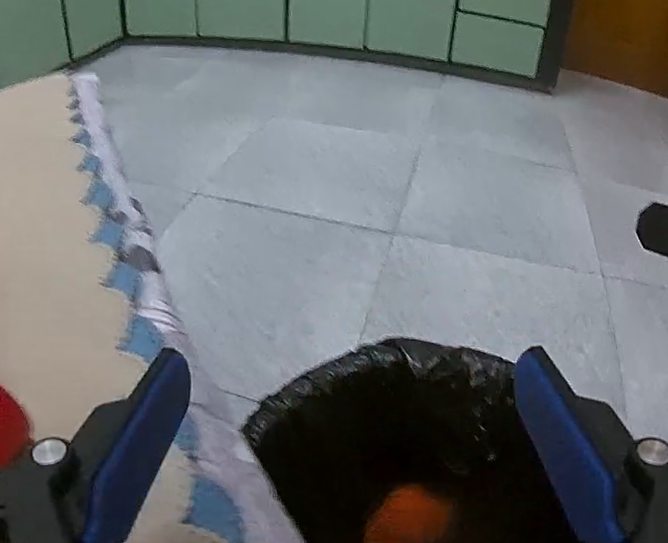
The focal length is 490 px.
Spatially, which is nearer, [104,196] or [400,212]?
[104,196]

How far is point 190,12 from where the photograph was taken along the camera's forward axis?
2.008 metres

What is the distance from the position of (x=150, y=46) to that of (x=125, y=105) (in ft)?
2.651

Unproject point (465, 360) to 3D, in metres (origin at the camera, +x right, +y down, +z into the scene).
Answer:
(0.119, 0.083, 0.428)

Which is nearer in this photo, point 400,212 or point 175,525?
point 175,525

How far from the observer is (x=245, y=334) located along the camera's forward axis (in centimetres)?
84.5

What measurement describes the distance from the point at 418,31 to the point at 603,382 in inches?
62.70

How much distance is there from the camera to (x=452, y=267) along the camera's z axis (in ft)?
3.237

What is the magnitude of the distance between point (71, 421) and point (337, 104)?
62.67 inches

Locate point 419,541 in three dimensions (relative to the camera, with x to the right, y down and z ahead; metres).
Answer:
(0.093, 0.308, 0.481)

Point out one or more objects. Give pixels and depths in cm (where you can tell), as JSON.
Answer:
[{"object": "black bag-lined bin", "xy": [429, 355], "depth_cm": 43.6}, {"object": "orange foam net", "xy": [411, 514]}]

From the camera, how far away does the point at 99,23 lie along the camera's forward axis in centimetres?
195.1

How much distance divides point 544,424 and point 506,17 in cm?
198.2

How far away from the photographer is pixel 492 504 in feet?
1.498

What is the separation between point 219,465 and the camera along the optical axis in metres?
0.138

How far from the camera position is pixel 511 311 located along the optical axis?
2.943 ft

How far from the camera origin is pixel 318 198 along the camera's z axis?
3.818ft

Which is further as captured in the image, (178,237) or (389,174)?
(389,174)
